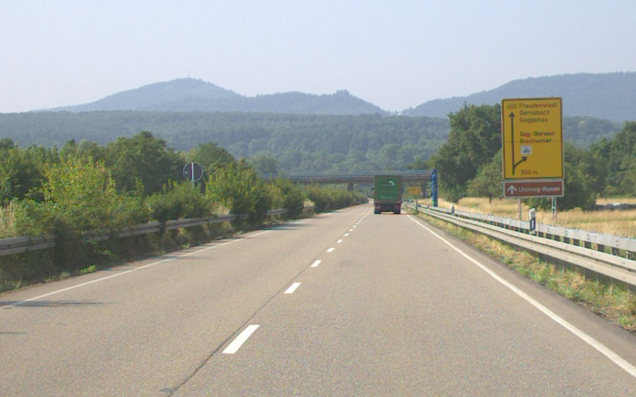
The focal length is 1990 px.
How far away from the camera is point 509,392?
15376 millimetres

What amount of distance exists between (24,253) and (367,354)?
20376mm

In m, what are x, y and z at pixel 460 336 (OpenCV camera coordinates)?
(1.50, 1.45, 20.89)

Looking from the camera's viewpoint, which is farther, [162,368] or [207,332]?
[207,332]

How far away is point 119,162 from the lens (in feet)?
161

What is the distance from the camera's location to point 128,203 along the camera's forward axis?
1996 inches

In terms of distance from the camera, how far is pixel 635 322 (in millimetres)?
23428

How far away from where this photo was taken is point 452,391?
15.5m

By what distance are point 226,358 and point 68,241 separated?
2327cm

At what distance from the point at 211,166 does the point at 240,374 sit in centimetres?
6145

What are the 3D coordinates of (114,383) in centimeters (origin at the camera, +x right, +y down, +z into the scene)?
(-164, 148, 1613)

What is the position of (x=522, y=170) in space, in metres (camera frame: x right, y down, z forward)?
(8.00, -1.09, 77.65)

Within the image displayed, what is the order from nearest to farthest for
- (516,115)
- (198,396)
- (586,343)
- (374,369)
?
(198,396) < (374,369) < (586,343) < (516,115)

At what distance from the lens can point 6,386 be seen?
52.0ft

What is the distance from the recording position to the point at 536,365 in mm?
17533

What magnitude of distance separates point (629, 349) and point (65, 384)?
5821 mm

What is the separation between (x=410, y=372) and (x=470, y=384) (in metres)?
0.99

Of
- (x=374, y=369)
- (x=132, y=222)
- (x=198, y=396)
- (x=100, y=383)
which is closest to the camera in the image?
(x=198, y=396)

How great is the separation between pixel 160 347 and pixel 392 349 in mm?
2382

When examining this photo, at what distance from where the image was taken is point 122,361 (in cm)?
1814

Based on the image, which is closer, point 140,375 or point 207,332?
point 140,375

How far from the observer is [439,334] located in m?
21.5

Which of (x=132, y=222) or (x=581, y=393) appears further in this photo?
(x=132, y=222)
